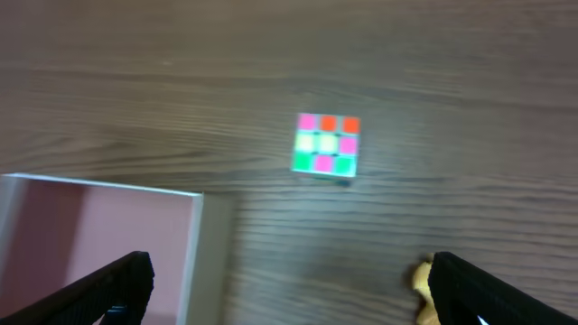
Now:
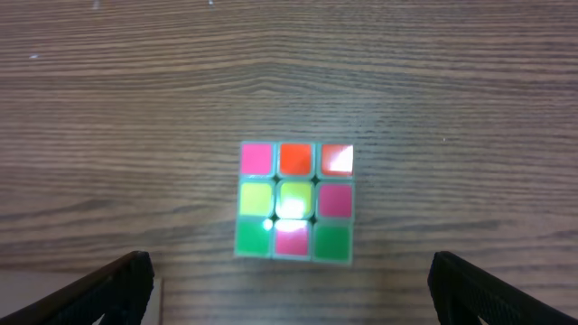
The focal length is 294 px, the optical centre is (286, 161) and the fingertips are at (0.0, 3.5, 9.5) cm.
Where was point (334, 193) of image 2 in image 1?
[348, 142]
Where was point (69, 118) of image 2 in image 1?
[185, 101]
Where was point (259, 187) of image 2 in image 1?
[308, 136]
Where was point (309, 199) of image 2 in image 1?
[334, 144]
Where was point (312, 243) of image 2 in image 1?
[334, 166]
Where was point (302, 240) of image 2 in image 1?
[328, 164]
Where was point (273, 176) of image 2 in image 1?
[315, 131]
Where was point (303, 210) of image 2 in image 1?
[331, 149]
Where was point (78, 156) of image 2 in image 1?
[188, 124]
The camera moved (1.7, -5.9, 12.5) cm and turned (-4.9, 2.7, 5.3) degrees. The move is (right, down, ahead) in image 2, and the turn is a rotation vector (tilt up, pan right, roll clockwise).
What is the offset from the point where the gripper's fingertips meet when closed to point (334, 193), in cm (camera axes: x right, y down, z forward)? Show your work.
Match in image 1: (348, 142)
Lens distortion: small
Corrected for the turn = (348, 142) rotated by (4.9, -2.7, -5.3) degrees = (331, 112)
Parallax in y = 112 - 193 = -81 px
Pixels from centre = 112 - 161 = -49 px
Depth = (focal length × move down - pixels from centre × move ahead) / parallax = (294 × (-5.9) - (-49) × 12.5) / (-81) = (-1734.6 - (-612.5)) / (-81) = -1122.1 / (-81) = 13.9 cm
Right of the camera = (x - centre x) × depth / focal length = (334 - 286) × 13.9 / 294 = 2.3 cm
Down from the camera = (y - centre y) × depth / focal length = (193 - 161) × 13.9 / 294 = 1.5 cm
From the fingertips = (right, down, depth) - fingertips = (2.3, 1.5, 13.9) - (0.0, 3.5, 9.5) = (2.3, -2.0, 4.4) cm
Between the fingers? no
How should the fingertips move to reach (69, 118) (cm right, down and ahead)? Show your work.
Match in image 1: (185, 101)
Lens distortion: small
Corrected for the turn = (185, 101) rotated by (4.9, -2.7, -5.3) degrees = (160, 84)
Parallax in x = 160 - 69 = 91 px
Pixels from centre = 160 - 286 = -126 px
Depth = (focal length × move right - pixels from centre × move ahead) / parallax = (294 × 1.7 - (-126) × 12.5) / 91 = (499.8 - (-1575)) / 91 = 2074.8 / 91 = 22.8 cm
Right of the camera ≈ -17.1 cm
Down from the camera ≈ -3.4 cm
From the fingertips = (right, down, depth) - fingertips = (-17.1, -3.4, 22.8) - (0.0, 3.5, 9.5) = (-17.1, -6.9, 13.3) cm
Between the fingers? no
